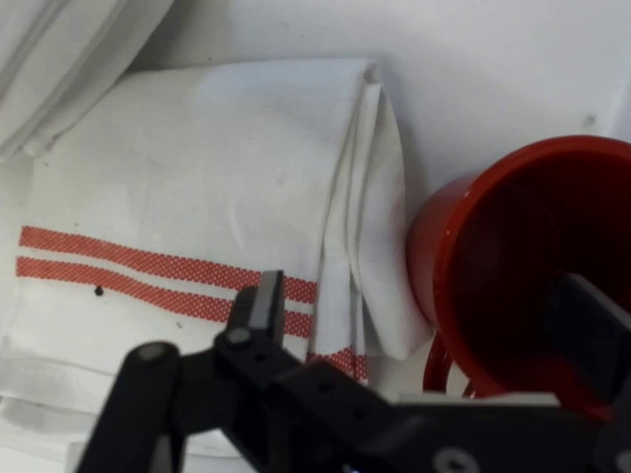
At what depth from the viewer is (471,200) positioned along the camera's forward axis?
0.147 meters

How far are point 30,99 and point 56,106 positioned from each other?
0.011 m

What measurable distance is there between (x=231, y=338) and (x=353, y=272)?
10.0cm

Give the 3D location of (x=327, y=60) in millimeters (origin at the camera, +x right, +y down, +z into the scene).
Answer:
(5, -73, 200)

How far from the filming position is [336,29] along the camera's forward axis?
22.1 cm

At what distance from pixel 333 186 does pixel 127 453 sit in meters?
0.140

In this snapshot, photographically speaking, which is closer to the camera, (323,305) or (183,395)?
(183,395)

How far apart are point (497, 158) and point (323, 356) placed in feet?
0.400

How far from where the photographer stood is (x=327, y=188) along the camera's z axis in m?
0.204

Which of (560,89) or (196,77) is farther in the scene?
(560,89)

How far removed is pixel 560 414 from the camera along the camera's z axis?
0.094 meters

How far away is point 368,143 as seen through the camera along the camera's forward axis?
0.662ft

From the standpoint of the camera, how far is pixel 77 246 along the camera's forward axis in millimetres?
215

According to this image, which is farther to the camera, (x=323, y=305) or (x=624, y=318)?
(x=323, y=305)

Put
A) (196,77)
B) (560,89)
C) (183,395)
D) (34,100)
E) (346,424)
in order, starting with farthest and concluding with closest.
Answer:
(560,89), (196,77), (34,100), (183,395), (346,424)

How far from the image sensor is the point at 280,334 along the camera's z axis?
0.132 metres

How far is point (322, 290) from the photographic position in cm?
20.8

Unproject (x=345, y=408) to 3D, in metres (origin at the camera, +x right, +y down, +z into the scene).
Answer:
(0.005, 0.031, 0.088)

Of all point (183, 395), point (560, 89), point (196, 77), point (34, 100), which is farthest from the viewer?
point (560, 89)

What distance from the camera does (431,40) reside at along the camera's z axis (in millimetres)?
221

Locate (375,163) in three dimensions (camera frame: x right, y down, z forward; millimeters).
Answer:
(26, -32, 207)

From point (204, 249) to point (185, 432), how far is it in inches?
4.16

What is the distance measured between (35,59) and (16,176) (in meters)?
0.075
